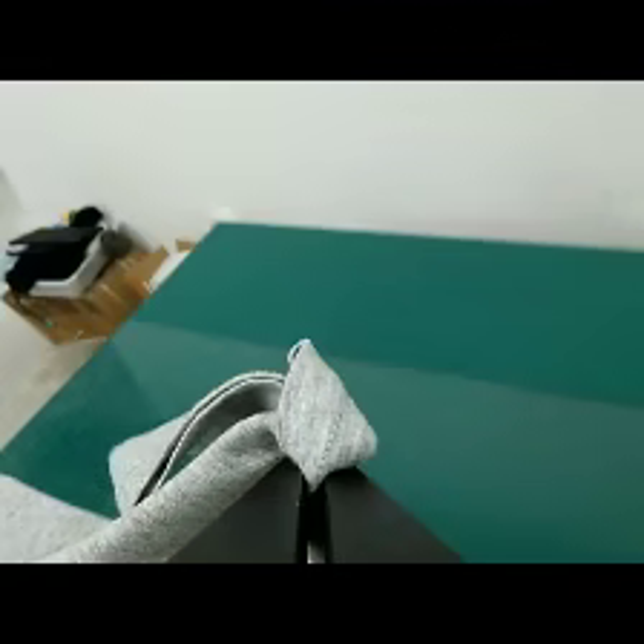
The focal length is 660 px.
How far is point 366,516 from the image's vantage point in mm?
123

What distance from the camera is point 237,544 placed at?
11.4cm

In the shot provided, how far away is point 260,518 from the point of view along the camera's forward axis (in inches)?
4.87

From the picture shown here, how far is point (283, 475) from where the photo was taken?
145 mm
